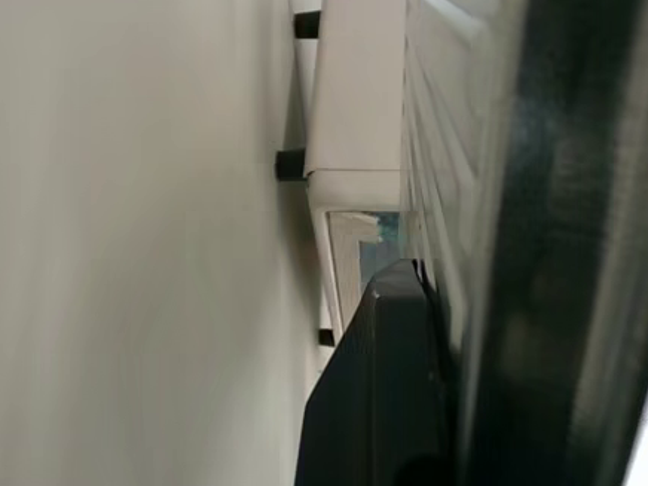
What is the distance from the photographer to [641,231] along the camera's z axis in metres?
0.049

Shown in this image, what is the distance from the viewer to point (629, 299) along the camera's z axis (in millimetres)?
52

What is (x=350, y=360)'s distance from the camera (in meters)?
0.069

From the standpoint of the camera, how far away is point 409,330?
0.228ft

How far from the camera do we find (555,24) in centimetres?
5.0

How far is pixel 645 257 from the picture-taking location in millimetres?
50
